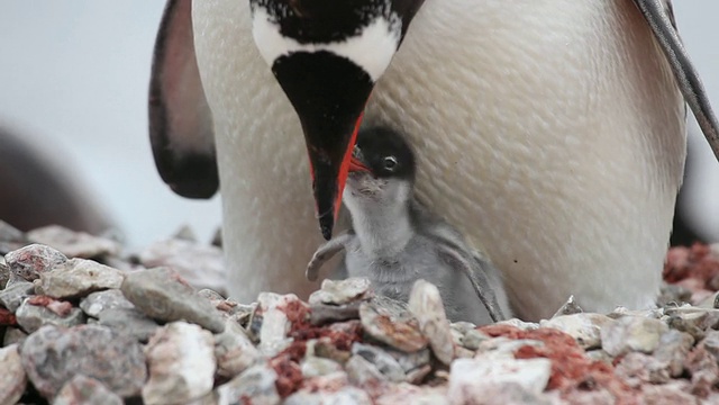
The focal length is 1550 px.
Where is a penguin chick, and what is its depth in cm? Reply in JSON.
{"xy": [407, 237], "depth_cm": 76.9}
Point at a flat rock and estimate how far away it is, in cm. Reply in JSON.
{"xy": [83, 359], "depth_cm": 54.1}
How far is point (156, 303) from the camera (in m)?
0.579
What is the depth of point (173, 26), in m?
0.970
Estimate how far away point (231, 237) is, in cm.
89.4
